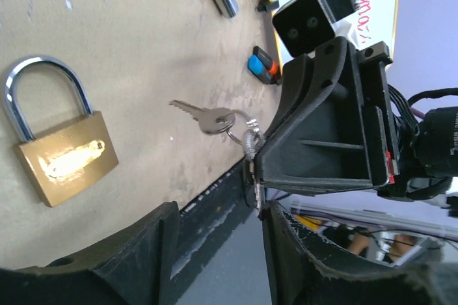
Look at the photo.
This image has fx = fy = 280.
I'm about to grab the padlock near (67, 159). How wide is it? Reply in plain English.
The real width of the padlock near (67, 159) is roughly 0.055 meters.

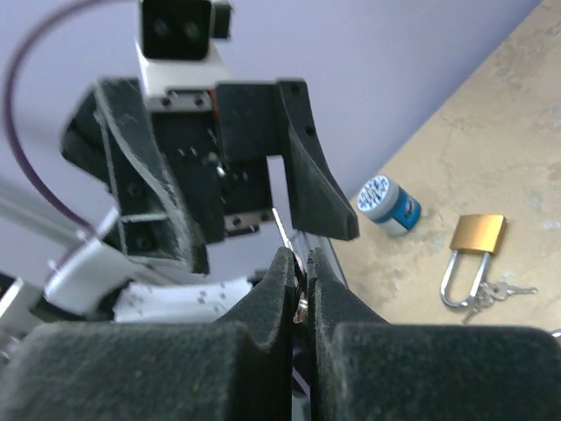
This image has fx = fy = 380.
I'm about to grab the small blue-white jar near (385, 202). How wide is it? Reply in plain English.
The real width of the small blue-white jar near (385, 202) is roughly 0.059 meters.

